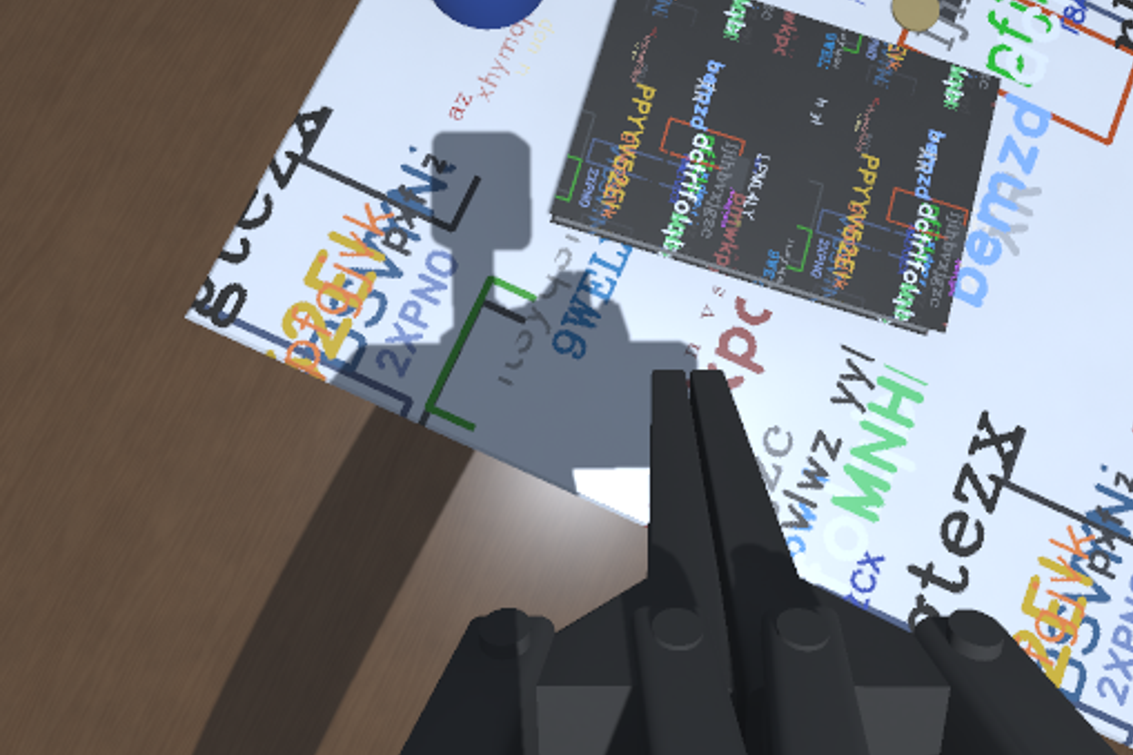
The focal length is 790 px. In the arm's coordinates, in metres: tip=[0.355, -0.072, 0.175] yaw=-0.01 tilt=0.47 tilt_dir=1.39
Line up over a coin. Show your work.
Coin: at (915, 7)
Where the gripper would land: (604, 405)
Gap right in the picture ≈ 0.145 m
Gap up in the picture ≈ 0.185 m
Picture right, in the arm's axes = (cos(yaw), sin(yaw)) = (cos(-0.01), sin(-0.01)) = (1.000, -0.010)
Picture up, in the arm's axes = (-sin(yaw), cos(yaw)) = (0.010, 1.000)
Move = gap right × picture right + gap up × picture up = 0.145 × (1.000, -0.010) + 0.185 × (0.010, 1.000) = (0.147, 0.184) m
Target = tip + move = (0.355, -0.072) + (0.147, 0.184) = (0.502, 0.112) m
Distance to move = √(0.147² + 0.184²) = 0.236 m
Already lined up (within 0.02 m)? 0.236 ≥ 0.02, so no
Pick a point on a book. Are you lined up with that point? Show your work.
Book: at (780, 150)
Where the gripper would land: (604, 405)
Gap right in the picture ≈ 0.074 m
Gap up in the picture ≈ 0.109 m
Picture right, in the arm's axes = (cos(yaw), sin(yaw)) = (cos(-0.01), sin(-0.01)) = (1.000, -0.010)
Picture up, in the arm's axes = (-sin(yaw), cos(yaw)) = (0.010, 1.000)
Move = gap right × picture right + gap up × picture up = 0.074 × (1.000, -0.010) + 0.109 × (0.010, 1.000) = (0.075, 0.108) m
Target = tip + move = (0.355, -0.072) + (0.075, 0.108) = (0.430, 0.036) m
Distance to move = √(0.075² + 0.108²) = 0.131 m
Lined up (within 0.02 m)? 0.131 ≥ 0.02, so no
